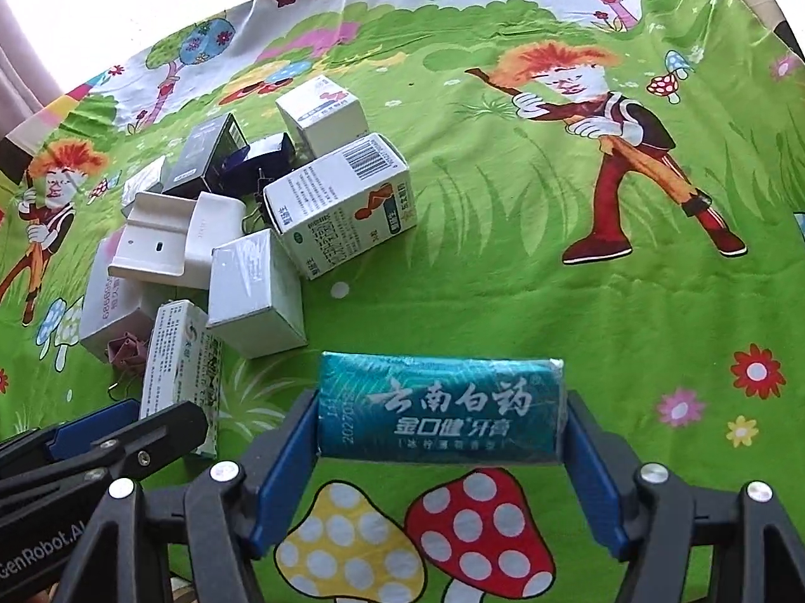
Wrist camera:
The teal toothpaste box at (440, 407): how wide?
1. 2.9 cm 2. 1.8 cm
1.
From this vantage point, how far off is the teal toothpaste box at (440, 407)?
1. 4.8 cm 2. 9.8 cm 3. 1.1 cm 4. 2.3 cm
2.
